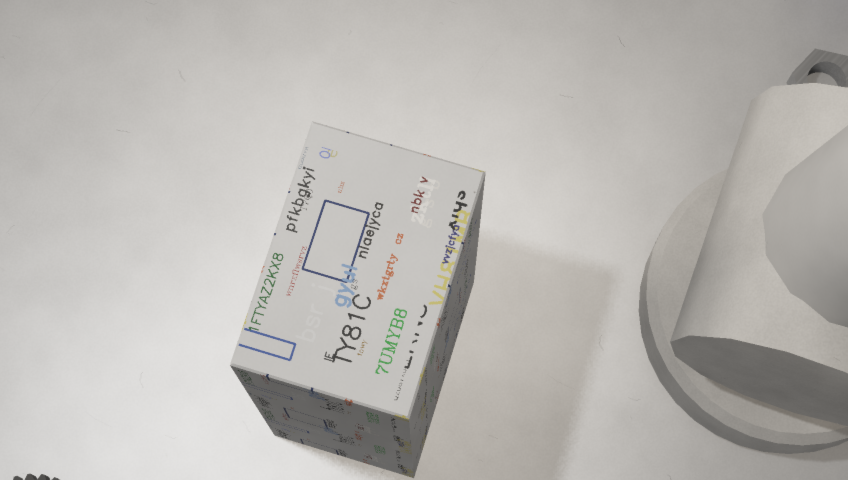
> Which is nearer to the camera, would you say: pixel 261,306 or pixel 707,168?
pixel 261,306
> Which is nearer to the camera, would you say: the box located at 361,298 or pixel 50,387?
the box located at 361,298
> Which is nearer to the camera, would you say: pixel 285,396 or pixel 538,37?
pixel 285,396
> Which is nearer to the camera, would you say: pixel 654,261 or pixel 822,257?
pixel 822,257
